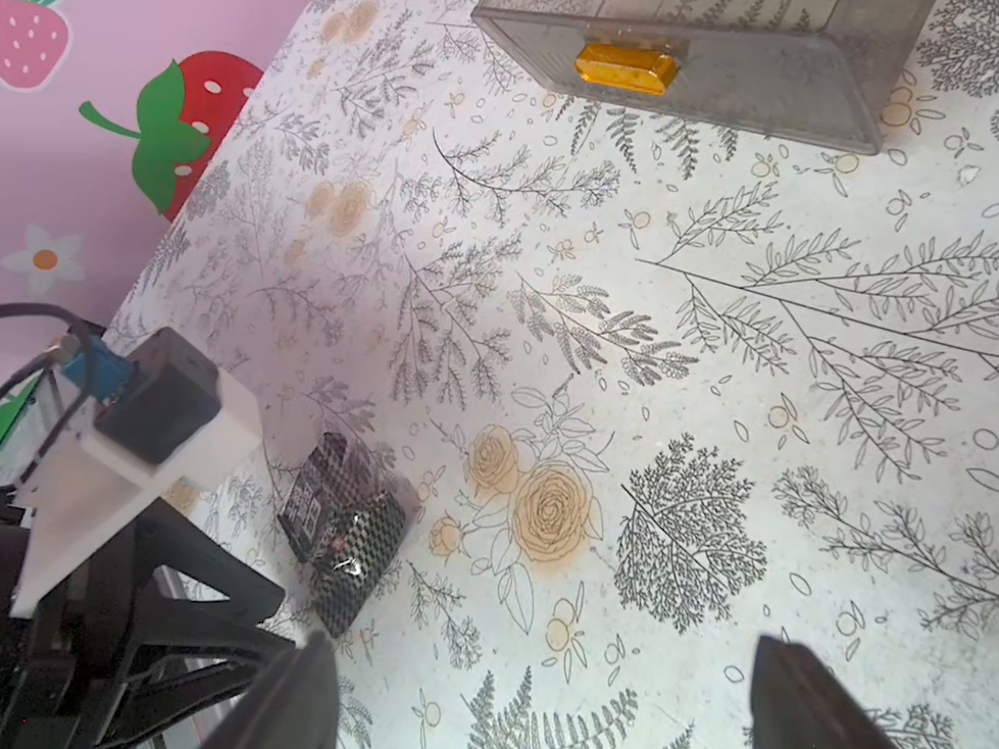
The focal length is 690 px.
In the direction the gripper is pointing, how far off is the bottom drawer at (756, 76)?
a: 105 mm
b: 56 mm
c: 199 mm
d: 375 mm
c
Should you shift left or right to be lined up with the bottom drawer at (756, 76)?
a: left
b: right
b
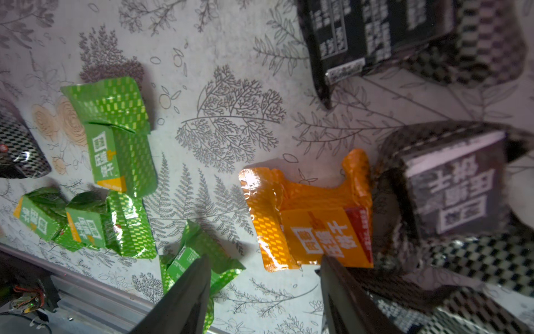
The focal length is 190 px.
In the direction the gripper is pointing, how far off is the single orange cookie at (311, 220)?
10 mm
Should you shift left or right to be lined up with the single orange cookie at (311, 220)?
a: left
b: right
b
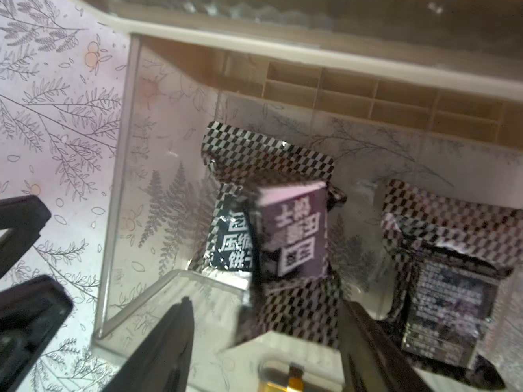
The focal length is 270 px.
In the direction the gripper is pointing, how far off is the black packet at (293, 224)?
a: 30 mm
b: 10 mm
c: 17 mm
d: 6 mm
a
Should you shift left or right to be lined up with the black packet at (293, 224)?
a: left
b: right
b
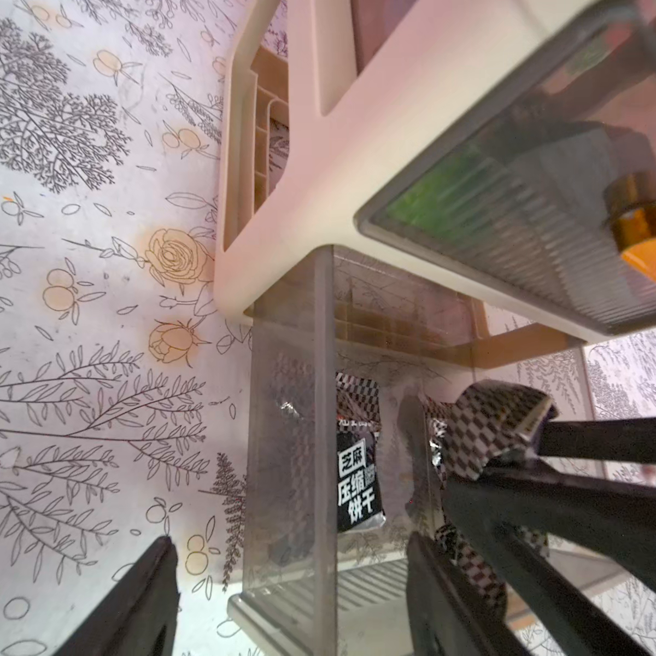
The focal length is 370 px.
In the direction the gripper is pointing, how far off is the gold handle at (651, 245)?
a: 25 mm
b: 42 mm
b
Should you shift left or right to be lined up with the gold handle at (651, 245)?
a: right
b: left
a
